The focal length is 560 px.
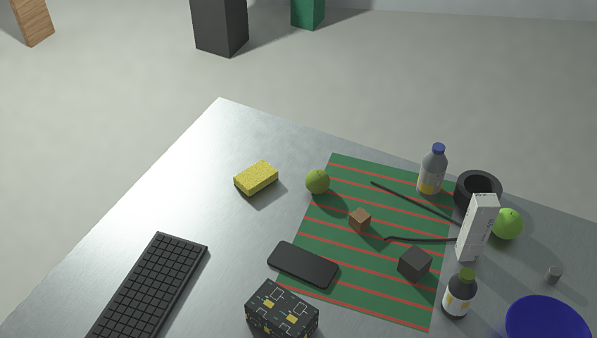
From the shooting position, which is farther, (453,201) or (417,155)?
(417,155)

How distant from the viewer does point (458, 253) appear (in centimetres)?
125.5

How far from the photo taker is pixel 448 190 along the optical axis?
55.62 inches

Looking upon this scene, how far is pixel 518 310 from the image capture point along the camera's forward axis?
114.0cm

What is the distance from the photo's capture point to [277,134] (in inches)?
61.28

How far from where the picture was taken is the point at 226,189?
1411 millimetres

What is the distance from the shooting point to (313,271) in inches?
48.44

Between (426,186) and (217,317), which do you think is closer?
(217,317)

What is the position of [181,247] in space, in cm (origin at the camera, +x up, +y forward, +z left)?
(-17.8, 126.5, 26.5)

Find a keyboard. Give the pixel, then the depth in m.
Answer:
[150,289], 1.185 m

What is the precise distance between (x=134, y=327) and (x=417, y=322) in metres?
0.577

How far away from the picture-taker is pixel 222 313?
3.829 feet

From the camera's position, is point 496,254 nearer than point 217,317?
No

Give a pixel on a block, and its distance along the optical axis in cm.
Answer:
[414,263], 119.5 cm

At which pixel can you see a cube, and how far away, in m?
(360, 220), 1.296 m

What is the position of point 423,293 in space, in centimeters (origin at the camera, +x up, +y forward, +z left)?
(-26.7, 120.3, -26.9)

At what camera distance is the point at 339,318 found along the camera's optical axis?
116.0 cm

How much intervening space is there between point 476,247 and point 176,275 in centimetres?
65.7

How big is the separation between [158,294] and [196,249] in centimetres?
13.4

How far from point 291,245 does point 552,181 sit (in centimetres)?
185.5
